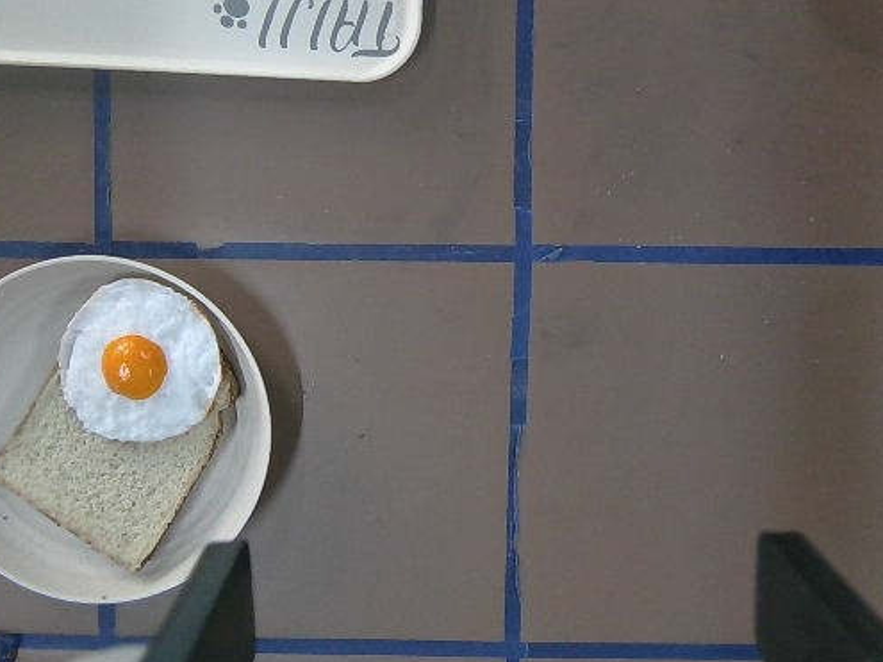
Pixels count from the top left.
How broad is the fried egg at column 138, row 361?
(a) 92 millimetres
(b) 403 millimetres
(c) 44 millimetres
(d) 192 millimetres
a
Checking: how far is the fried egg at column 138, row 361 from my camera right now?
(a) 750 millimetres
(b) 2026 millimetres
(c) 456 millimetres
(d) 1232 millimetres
c
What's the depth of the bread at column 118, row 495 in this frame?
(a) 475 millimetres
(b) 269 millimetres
a
